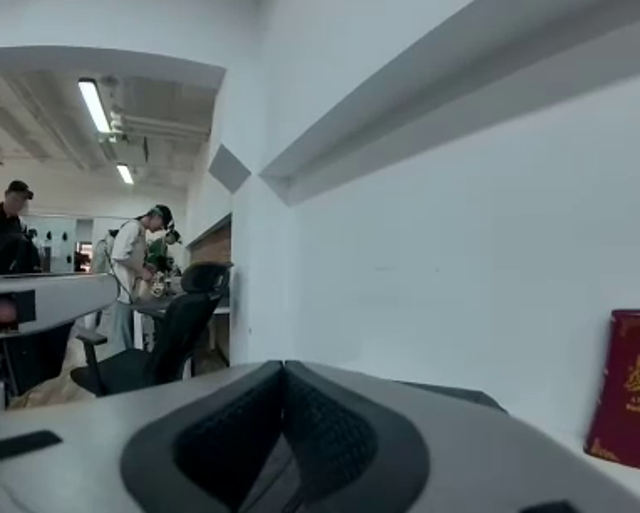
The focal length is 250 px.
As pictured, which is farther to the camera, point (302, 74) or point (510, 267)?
point (302, 74)

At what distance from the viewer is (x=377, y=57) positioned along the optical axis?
0.491m

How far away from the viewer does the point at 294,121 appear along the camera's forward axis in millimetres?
850

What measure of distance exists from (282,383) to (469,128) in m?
0.611

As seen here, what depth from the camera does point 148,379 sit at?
3.106 ft

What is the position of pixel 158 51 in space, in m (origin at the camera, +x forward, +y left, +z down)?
(0.928, 0.846, -1.117)

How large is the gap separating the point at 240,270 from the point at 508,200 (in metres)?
1.149

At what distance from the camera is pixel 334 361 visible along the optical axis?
0.903 meters

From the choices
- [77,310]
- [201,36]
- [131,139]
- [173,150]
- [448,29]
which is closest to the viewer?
[77,310]

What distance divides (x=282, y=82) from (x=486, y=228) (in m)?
0.977

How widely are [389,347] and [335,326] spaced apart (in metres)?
0.249

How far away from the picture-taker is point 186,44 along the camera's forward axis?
1013 mm

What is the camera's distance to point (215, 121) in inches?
53.27

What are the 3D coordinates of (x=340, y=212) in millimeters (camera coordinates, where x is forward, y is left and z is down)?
(882, -75, -155)

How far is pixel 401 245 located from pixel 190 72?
1503mm

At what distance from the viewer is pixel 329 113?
2.197 ft

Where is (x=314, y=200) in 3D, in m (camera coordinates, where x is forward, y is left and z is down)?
(1.022, 0.021, -0.230)

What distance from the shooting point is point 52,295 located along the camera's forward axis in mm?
100

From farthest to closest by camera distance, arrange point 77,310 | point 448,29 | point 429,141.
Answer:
point 429,141 > point 448,29 > point 77,310

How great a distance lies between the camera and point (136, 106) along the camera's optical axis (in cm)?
254.1

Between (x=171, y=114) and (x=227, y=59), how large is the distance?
2.489 metres

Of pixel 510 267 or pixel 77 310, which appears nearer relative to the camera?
pixel 77 310

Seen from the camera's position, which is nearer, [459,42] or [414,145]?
[459,42]
